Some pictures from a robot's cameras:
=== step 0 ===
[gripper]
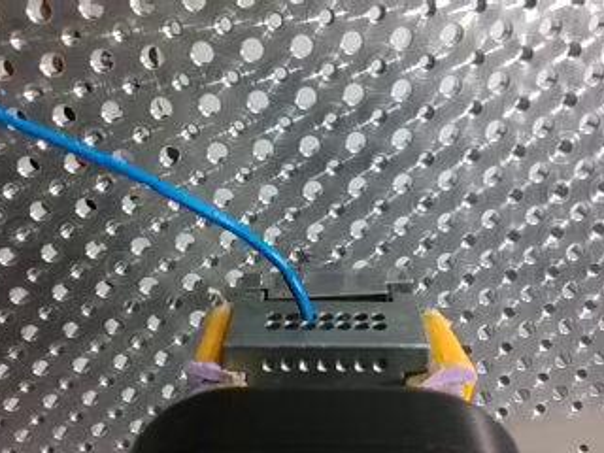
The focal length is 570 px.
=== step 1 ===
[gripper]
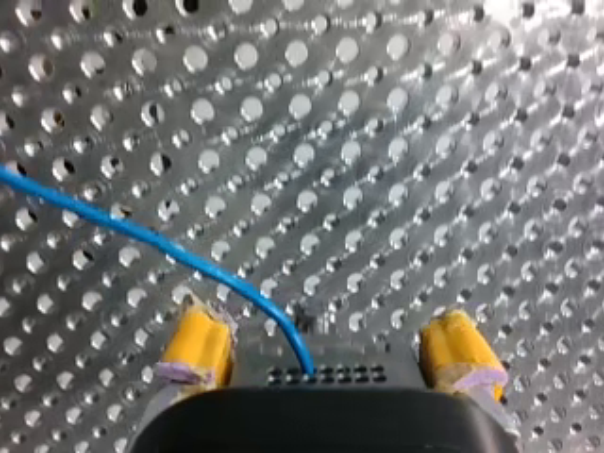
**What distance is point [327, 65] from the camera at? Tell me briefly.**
Close to 22.9 centimetres.

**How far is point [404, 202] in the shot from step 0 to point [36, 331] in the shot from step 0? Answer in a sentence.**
It's about 18.6 centimetres.

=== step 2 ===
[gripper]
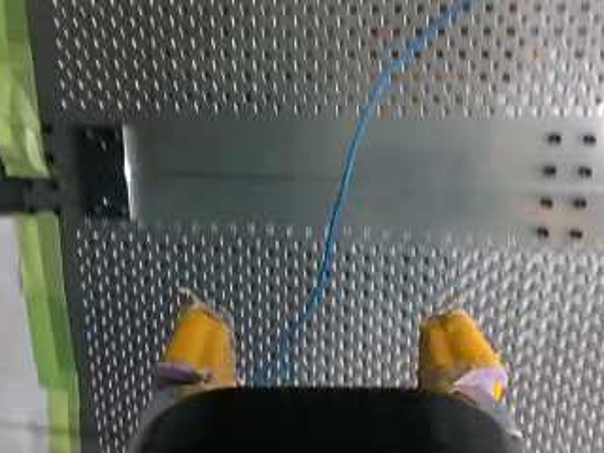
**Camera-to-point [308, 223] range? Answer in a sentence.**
It's about 57.5 centimetres away.

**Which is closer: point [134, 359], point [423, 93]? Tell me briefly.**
Point [423, 93], it seems.

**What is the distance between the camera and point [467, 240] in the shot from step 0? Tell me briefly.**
About 26.4 centimetres from the camera.

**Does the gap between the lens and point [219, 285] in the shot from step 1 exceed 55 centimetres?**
No.

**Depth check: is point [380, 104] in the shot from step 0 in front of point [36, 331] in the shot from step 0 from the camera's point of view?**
Yes.

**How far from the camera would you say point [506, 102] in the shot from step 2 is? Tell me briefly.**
Depth: 51.6 centimetres.

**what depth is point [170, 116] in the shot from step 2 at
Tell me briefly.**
57.6 centimetres, roughly.

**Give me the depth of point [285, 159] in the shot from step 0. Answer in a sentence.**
It's roughly 24.7 centimetres from the lens.

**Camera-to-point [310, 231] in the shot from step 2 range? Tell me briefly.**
Roughly 57.8 centimetres from the viewpoint.

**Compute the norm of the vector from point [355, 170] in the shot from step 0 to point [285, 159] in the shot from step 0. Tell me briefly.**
approx 3.1 centimetres

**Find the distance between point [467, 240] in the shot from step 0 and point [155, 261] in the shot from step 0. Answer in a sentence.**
It comes to 14.5 centimetres.

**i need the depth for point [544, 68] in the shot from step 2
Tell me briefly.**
Maybe 50.3 centimetres.

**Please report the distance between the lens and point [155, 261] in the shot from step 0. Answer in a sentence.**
It's 26.3 centimetres away.

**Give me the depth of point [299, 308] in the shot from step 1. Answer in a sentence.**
It's 26.3 centimetres away.

